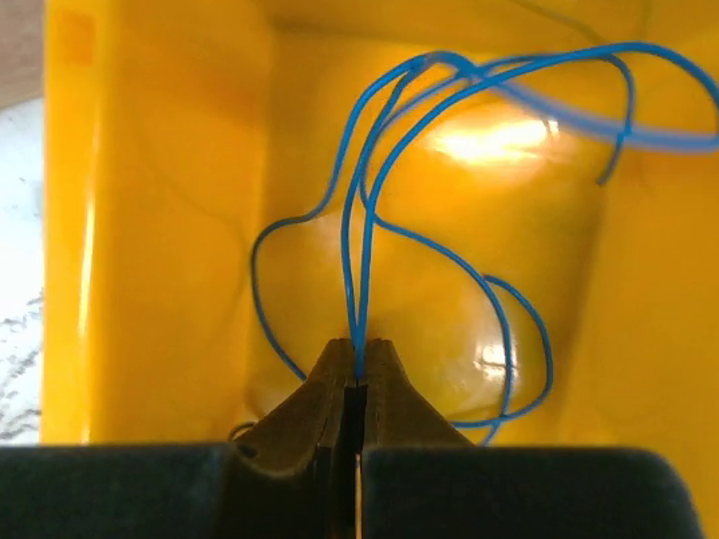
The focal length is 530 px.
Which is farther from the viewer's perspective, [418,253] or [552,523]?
[418,253]

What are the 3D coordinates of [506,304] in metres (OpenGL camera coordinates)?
(0.043, -0.010, -0.150)

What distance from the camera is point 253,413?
0.160m

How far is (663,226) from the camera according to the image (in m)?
0.113

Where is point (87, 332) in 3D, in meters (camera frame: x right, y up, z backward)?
(-0.041, -0.009, -0.080)

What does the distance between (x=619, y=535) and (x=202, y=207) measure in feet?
0.329

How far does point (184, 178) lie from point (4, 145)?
90mm

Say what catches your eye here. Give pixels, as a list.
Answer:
- looping blue cable [486, 74]

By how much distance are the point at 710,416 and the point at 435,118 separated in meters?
0.097

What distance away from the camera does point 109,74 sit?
75mm

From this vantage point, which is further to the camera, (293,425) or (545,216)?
(545,216)

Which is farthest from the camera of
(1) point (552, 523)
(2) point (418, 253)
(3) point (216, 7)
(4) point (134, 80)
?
(2) point (418, 253)

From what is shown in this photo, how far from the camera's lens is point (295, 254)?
0.498 feet

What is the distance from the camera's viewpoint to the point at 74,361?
0.080 m

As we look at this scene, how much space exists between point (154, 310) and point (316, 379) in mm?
34

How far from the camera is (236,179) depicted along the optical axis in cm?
13.1

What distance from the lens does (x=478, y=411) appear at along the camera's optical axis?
15.5 centimetres

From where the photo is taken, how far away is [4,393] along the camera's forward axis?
0.167 m
